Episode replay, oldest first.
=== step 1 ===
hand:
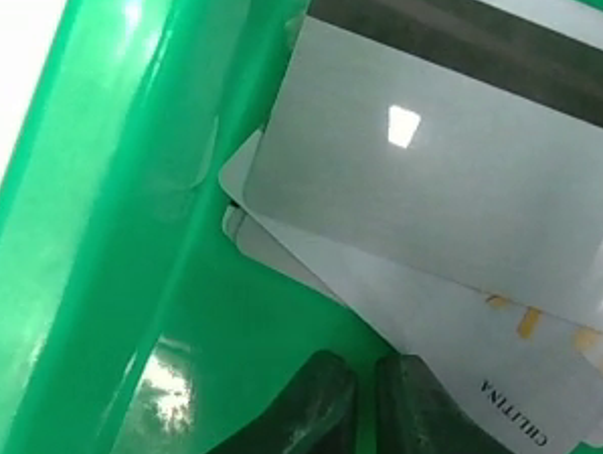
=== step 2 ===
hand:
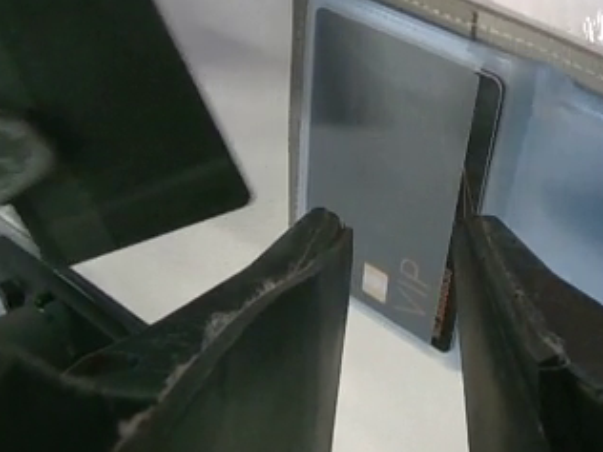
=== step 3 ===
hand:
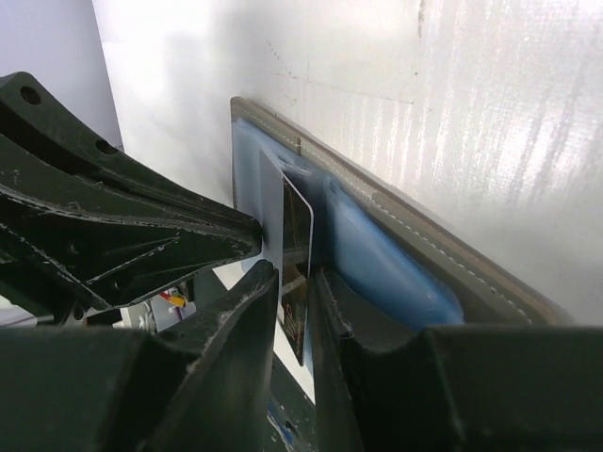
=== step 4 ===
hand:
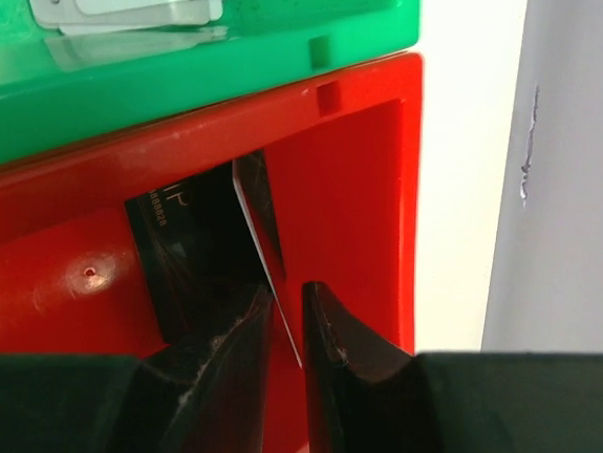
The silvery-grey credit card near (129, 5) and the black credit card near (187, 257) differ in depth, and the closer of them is the silvery-grey credit card.
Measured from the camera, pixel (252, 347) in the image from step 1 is 15 centimeters away.
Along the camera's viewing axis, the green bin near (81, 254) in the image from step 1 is 9 centimeters out.
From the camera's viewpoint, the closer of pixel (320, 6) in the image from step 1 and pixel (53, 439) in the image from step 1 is pixel (53, 439) in the image from step 1.
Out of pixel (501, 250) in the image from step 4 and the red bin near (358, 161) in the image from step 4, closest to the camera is the red bin near (358, 161) in the image from step 4.
